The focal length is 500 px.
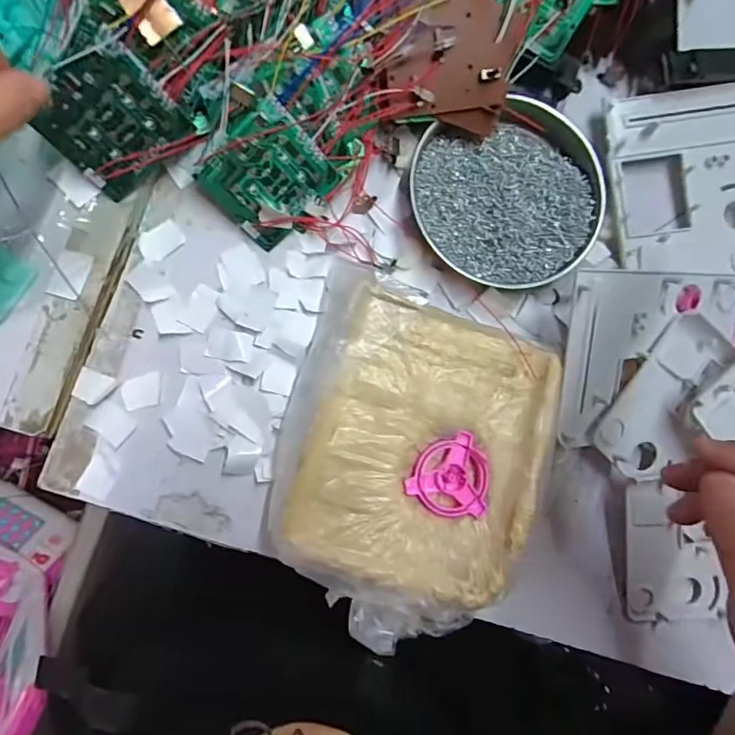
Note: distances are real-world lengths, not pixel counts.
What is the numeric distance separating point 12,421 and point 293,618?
10.22 inches

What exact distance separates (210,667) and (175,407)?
0.732 feet

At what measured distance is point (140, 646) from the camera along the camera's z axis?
388 millimetres

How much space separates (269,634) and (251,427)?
199mm

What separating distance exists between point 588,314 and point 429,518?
0.549ft

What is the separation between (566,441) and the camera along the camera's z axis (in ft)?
1.127

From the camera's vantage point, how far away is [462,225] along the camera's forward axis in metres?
0.352

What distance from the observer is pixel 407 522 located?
0.320 meters

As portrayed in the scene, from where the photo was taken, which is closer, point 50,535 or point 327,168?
point 327,168

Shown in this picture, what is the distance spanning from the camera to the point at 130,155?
1.025ft

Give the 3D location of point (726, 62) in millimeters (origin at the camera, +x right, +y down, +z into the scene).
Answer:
(260, -221, 361)

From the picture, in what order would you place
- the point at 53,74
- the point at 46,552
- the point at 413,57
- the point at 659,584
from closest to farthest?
the point at 53,74 → the point at 413,57 → the point at 659,584 → the point at 46,552

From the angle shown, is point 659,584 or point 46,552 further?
point 46,552

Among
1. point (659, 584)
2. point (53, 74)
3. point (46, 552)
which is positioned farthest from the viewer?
point (46, 552)

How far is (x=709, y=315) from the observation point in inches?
13.99

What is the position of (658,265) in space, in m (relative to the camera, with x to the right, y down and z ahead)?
(0.210, -0.074, 0.360)

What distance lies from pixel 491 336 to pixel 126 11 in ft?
0.929

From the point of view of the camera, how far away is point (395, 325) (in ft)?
1.071

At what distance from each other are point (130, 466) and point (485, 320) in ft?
0.861

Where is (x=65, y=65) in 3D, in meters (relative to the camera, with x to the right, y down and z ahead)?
(-0.168, -0.168, 0.278)

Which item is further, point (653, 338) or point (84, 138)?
point (653, 338)

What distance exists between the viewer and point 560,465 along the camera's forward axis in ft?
1.181

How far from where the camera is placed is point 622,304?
324mm
